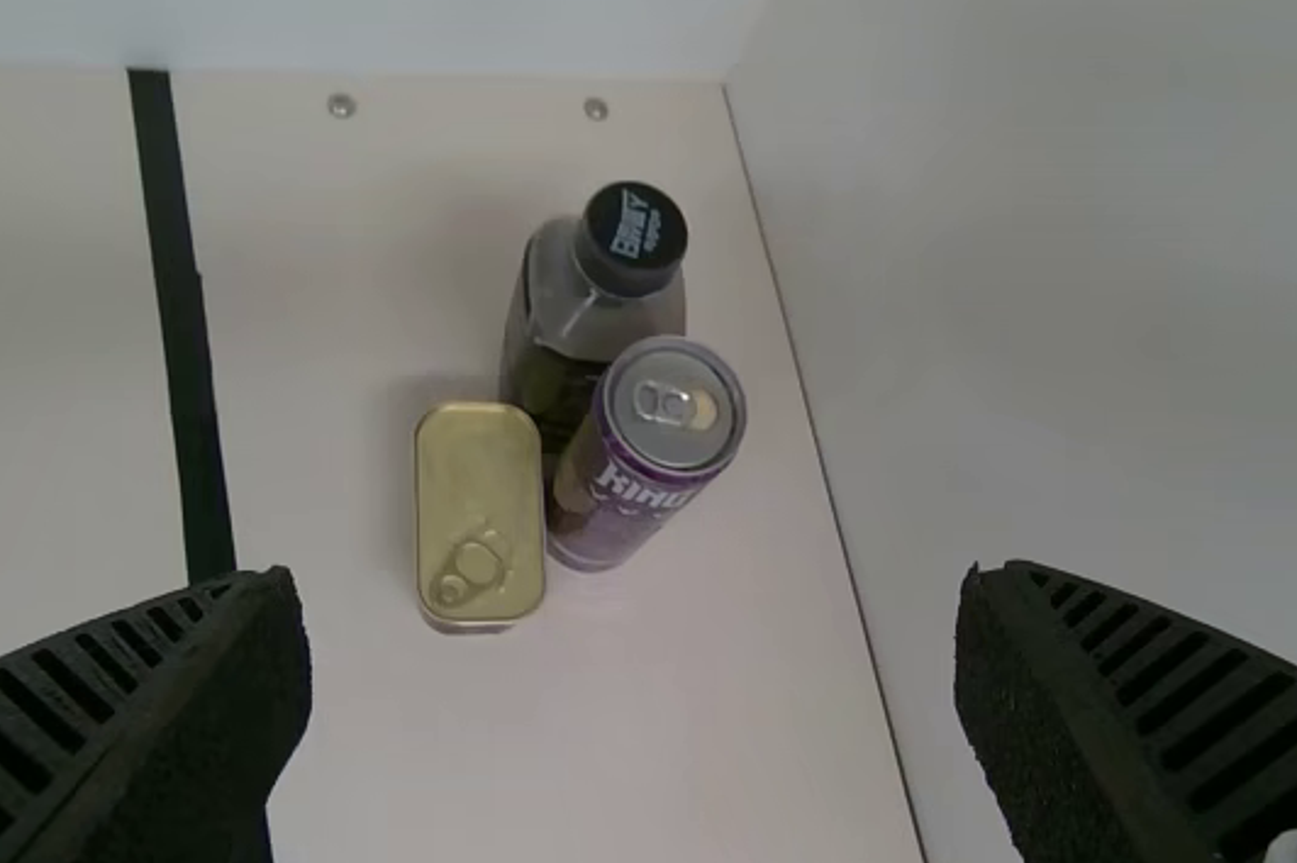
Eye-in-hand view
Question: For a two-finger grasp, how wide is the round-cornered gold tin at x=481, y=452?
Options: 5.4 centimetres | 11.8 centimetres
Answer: 5.4 centimetres

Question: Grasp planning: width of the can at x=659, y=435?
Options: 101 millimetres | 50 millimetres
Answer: 50 millimetres

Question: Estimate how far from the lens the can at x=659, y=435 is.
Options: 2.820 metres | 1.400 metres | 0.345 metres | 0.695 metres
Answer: 0.345 metres

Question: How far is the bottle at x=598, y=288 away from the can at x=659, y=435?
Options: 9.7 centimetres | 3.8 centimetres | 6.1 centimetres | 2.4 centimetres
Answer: 6.1 centimetres

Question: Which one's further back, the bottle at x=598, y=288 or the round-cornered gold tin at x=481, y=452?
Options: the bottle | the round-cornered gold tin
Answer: the round-cornered gold tin

